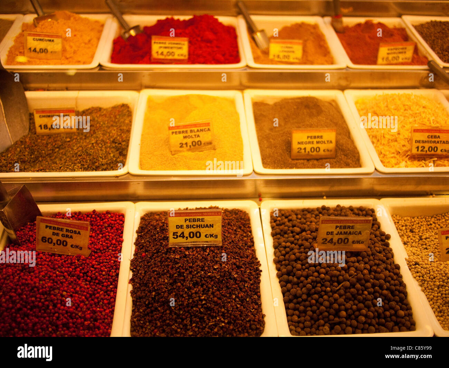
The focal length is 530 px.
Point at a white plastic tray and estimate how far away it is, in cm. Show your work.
Location: (393, 244)
Opposite edges: (261, 218), (432, 333)
Apparent size = √((432 − 261)² + (333 − 218)²) = 206 px
True size ≈ 23.6 cm
Distance from the camera = focal length × true size / apparent size = 530 × 23.6 / 206 = 60.7 cm
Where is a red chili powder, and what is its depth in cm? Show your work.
Location: (198, 35)
Opposite edges: (113, 46), (236, 38)
Apparent size = √((236 − 113)² + (46 − 38)²) = 123 px
True size ≈ 18.4 cm
Distance from the camera = focal length × true size / apparent size = 530 × 18.4 / 123 = 79.3 cm
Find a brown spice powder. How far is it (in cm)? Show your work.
Location: (301, 120)
Opposite edges: (255, 122), (353, 142)
Apparent size = √((353 − 255)² + (142 − 122)²) = 100 px
True size ≈ 13.5 cm
Distance from the camera = focal length × true size / apparent size = 530 × 13.5 / 100 = 71.5 cm
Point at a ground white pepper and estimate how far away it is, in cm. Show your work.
Location: (187, 114)
Opposite edges: (141, 138), (239, 125)
Apparent size = √((239 − 141)² + (138 − 125)²) = 99 px
True size ≈ 13.2 cm
Distance from the camera = focal length × true size / apparent size = 530 × 13.2 / 99 = 70.7 cm
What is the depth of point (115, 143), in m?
0.687
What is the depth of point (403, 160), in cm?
67.9
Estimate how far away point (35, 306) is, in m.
0.541
